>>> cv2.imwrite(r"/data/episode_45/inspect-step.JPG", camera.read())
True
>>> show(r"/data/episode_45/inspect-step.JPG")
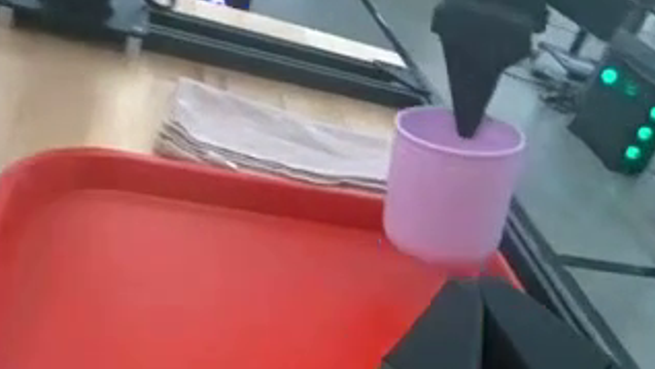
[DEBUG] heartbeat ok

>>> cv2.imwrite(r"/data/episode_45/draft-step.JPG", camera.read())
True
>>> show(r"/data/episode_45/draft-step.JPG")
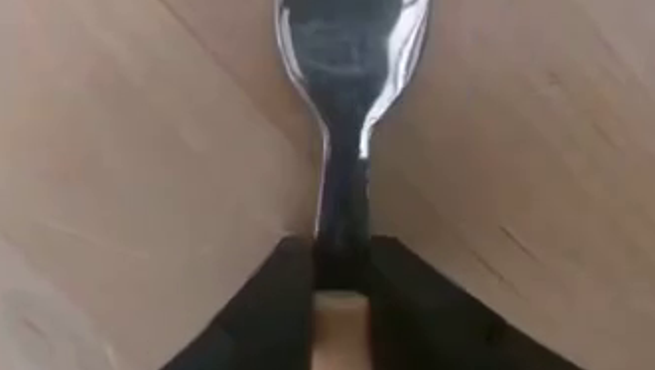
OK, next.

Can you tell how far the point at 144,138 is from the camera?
9.7 centimeters
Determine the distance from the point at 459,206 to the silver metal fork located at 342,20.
3.3 centimeters
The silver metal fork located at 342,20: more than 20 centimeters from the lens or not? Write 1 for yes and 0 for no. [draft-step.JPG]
0
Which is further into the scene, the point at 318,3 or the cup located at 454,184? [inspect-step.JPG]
the point at 318,3
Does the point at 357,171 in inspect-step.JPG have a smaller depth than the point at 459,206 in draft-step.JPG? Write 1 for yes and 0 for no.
0
